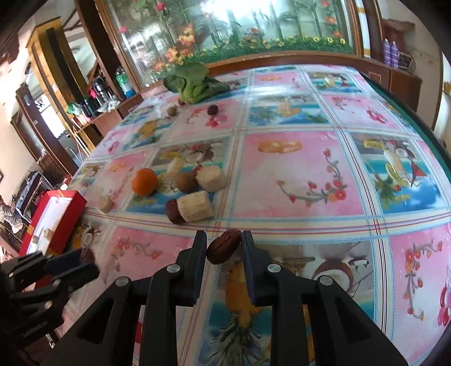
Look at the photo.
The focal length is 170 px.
### If this photo were printed on thin paper and viewed through the back against a light, would the orange fruit near (144,183) appear to the right or left of the brown nut near (223,247)?
Right.

### A list sorted from nearest to farthest from the camera puts the orange fruit near (144,183) before the brown nut near (223,247). Is that order correct or wrong?
Wrong.

### Drag the orange fruit near (144,183) horizontally toward the nearest side edge of the frame. Which of its sides is at the back, left or right?
Right.

### Is `depth(the brown nut near (223,247)) - depth(the small brown fruit near (185,181))` negative or positive?
Negative.

